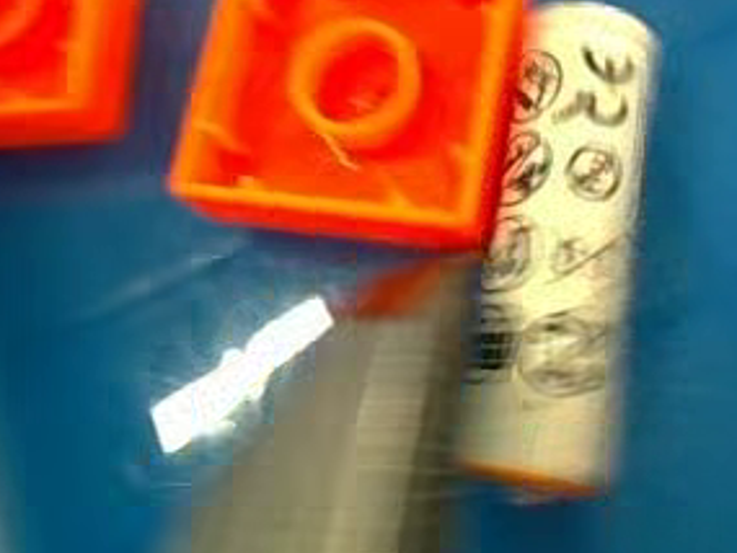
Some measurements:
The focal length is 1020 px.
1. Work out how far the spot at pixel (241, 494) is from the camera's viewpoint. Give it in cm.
About 7.1cm.
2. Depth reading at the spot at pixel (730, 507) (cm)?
About 9.9cm.
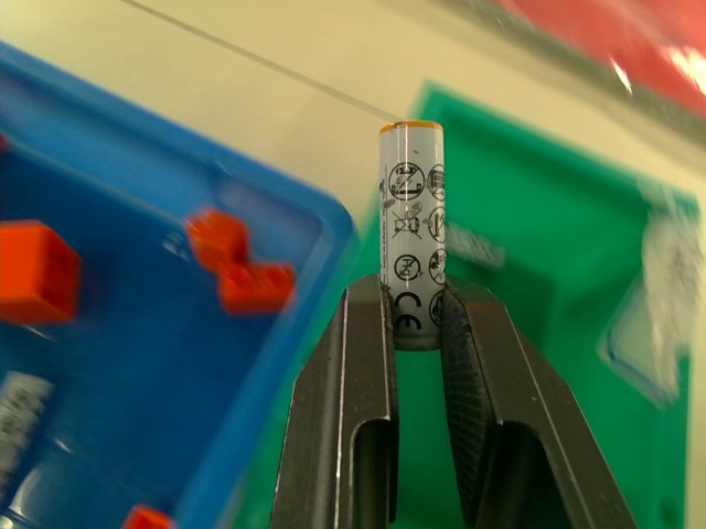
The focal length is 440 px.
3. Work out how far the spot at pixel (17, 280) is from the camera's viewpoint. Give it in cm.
About 15.4cm.
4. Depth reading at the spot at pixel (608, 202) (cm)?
About 17.2cm.
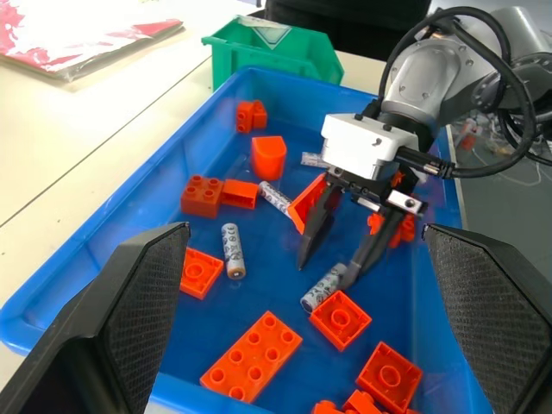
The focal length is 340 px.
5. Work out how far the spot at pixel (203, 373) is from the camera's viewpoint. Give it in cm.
About 20.1cm.
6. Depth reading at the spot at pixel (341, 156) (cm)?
About 21.3cm.
